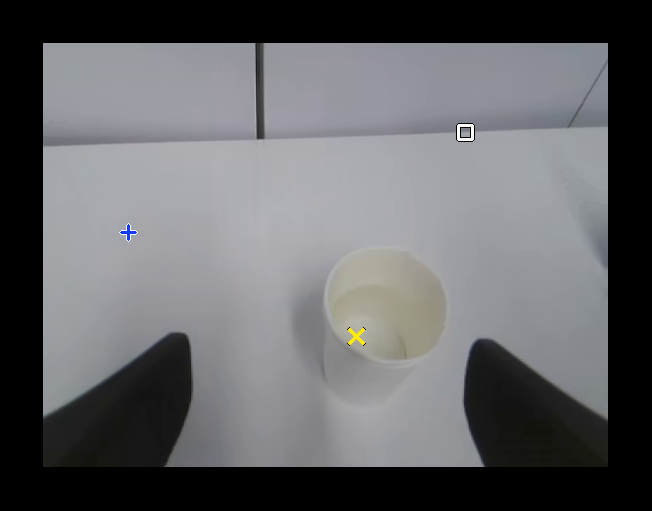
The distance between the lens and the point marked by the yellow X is 315 mm.
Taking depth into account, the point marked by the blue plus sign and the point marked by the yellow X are 205 mm apart.
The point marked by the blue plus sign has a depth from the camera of 361 mm.
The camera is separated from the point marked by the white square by 500 mm.
